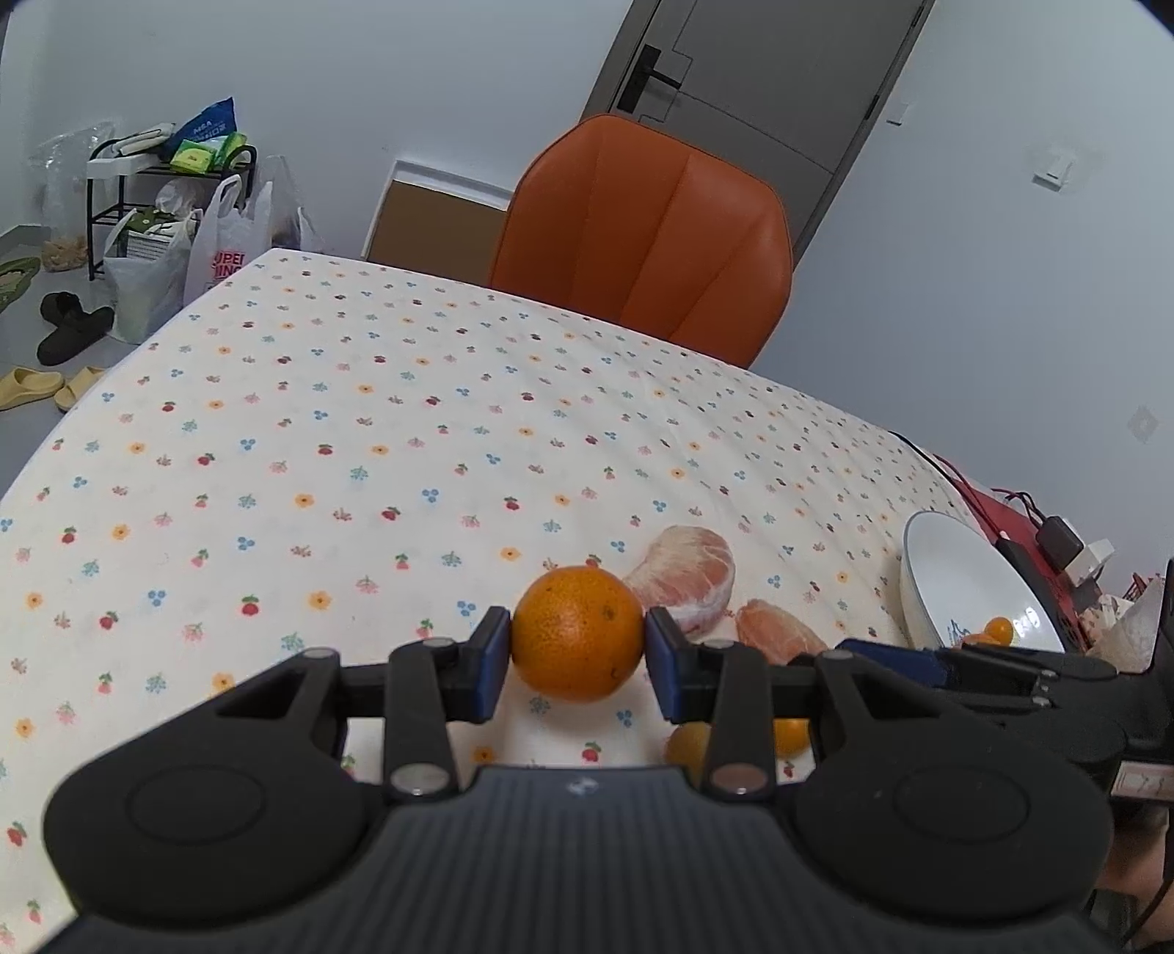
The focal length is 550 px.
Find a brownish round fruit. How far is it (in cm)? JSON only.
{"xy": [577, 634], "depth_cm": 14.1}
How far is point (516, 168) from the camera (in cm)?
150.6
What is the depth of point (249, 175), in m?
1.23
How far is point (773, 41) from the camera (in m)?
1.20
